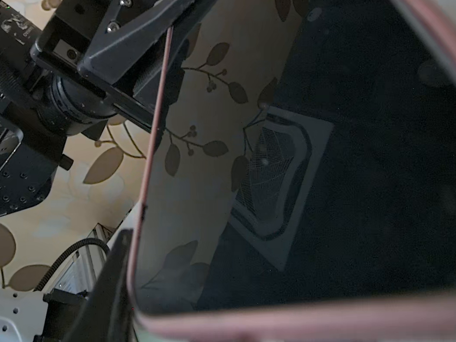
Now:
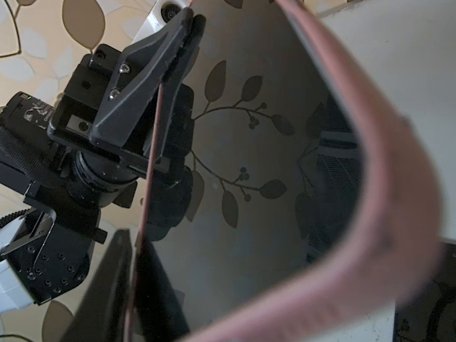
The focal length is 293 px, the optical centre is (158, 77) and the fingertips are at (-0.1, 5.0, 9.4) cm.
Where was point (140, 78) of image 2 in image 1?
[147, 17]
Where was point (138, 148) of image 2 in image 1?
[128, 89]
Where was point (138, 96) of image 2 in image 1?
[142, 35]
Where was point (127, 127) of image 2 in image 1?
[122, 65]
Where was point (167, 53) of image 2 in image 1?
out of view
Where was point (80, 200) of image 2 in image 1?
[50, 125]
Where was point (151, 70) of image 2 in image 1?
[163, 11]
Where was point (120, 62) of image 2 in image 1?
out of view
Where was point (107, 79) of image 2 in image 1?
[103, 8]
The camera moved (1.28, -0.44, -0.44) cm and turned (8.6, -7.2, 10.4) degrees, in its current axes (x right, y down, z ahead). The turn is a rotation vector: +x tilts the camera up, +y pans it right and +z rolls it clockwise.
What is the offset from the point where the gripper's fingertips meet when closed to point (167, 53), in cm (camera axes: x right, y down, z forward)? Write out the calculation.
In image 1: out of view, so can't triangulate
Estimated depth ≈ 15.0 cm
Right of the camera = (x - centre x) * depth / focal length = (167 - 158) * 15.0 / 293 = 0.5 cm
Down from the camera = (y - centre y) * depth / focal length = (53 - 77) * 15.0 / 293 = -1.2 cm
From the fingertips = (right, down, depth) - fingertips = (0.5, -1.2, 15.0) - (-0.1, 5.0, 9.4) = (0.6, -6.2, 5.6) cm
If I closed now, would that point be between the fingertips? no
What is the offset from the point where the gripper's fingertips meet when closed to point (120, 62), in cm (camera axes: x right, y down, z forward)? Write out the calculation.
In image 1: out of view, so can't triangulate
Estimated depth ≈ 20.2 cm
Right of the camera = (x - centre x) * depth / focal length = (120 - 158) * 20.2 / 293 = -2.6 cm
Down from the camera = (y - centre y) * depth / focal length = (62 - 77) * 20.2 / 293 = -1.0 cm
From the fingertips = (right, down, depth) - fingertips = (-2.6, -1.0, 20.2) - (-0.1, 5.0, 9.4) = (-2.5, -6.0, 10.8) cm
If I closed now, would that point be between the fingertips? no
